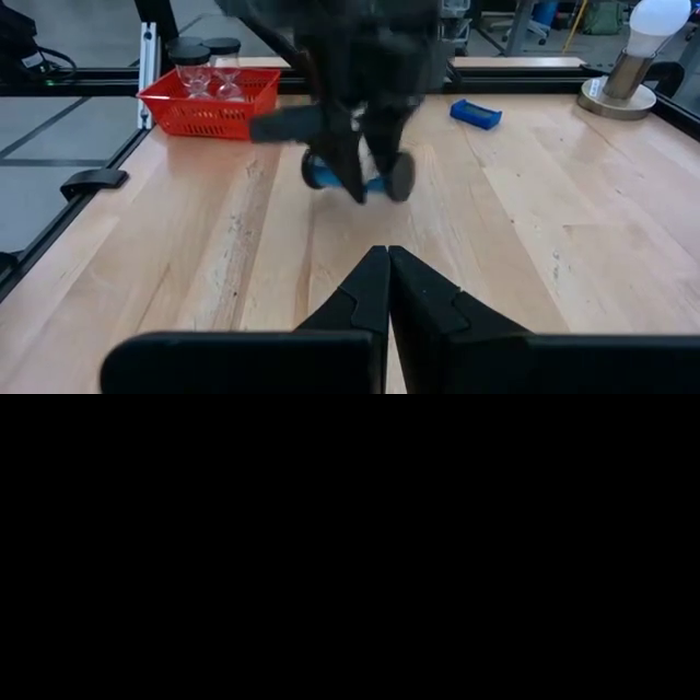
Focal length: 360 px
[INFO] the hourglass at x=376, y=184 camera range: 14 inches.
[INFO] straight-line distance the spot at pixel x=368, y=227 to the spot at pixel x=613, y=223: 9 inches.
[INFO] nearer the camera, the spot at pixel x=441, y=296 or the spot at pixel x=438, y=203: The spot at pixel x=441, y=296.
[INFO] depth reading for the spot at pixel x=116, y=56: 118 inches.
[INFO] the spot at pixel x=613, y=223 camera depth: 13 inches.
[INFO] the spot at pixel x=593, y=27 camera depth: 139 inches.
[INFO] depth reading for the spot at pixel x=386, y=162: 13 inches.
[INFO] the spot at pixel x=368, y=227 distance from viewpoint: 13 inches.
